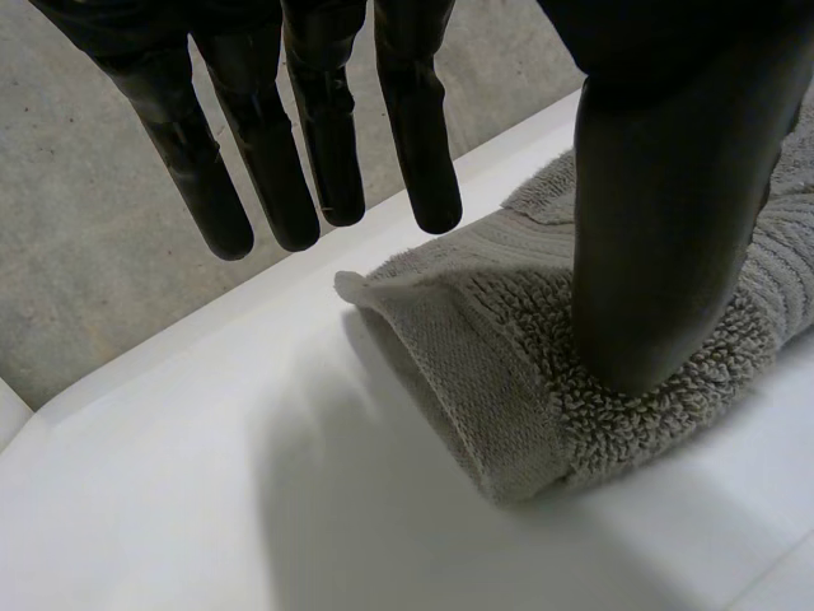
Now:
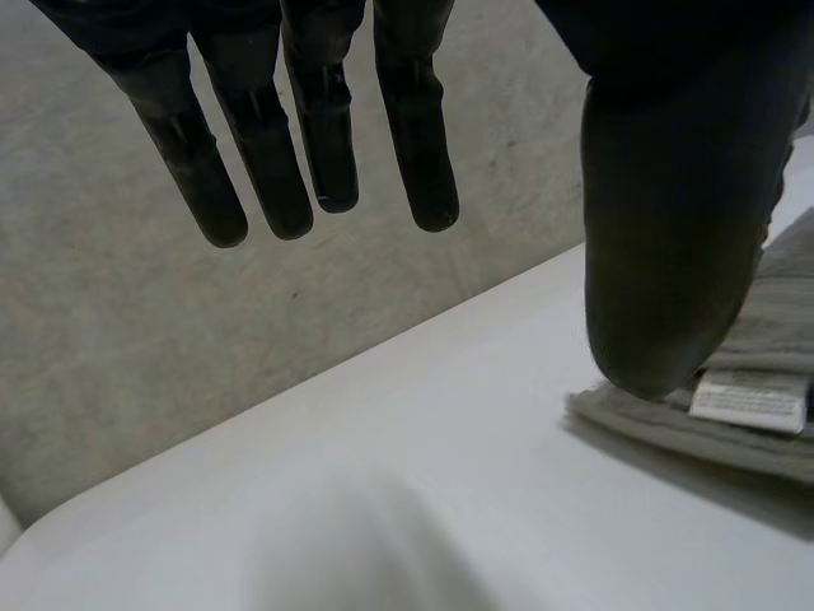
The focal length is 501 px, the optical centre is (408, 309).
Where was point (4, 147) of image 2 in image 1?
out of view
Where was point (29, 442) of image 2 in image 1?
[23, 327]
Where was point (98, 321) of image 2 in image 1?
[71, 195]
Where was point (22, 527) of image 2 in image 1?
[32, 409]
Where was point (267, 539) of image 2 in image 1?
[277, 373]
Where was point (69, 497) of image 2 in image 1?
[75, 380]
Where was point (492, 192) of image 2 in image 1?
[484, 31]
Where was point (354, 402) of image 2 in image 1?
[353, 255]
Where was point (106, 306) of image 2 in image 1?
[77, 177]
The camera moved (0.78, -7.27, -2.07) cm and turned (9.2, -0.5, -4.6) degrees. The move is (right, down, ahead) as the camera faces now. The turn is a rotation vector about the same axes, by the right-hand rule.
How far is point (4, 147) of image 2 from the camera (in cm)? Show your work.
Same point in image 1: out of view, so can't triangulate
Estimated depth ≈ 49.0 cm
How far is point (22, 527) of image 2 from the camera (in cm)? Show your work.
Same point in image 1: (32, 409)
Lens distortion: small
With the camera's turn undone = (32, 409) rotated by (-9.2, 0.5, 4.6) degrees = (13, 463)
Parallax in y = 463 - 527 = -64 px
Pixels from centre = 463 - 309 = 154 px
Depth = (focal length * move down - pixels from centre * move ahead) / parallax = (501 * (-7.27) - 154 * (-2.07)) / (-64) = (-3642.27 - (-318.78)) / (-64) = -3323.49 / (-64) = 51.9 cm
